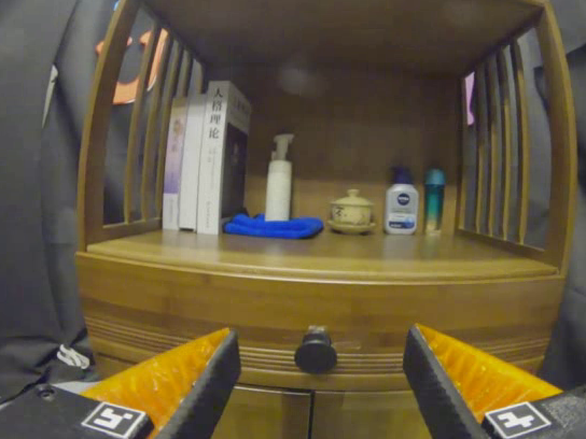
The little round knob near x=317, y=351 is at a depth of 28 cm.
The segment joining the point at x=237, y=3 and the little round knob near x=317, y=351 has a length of 49 cm.
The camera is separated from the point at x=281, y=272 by 32 cm.
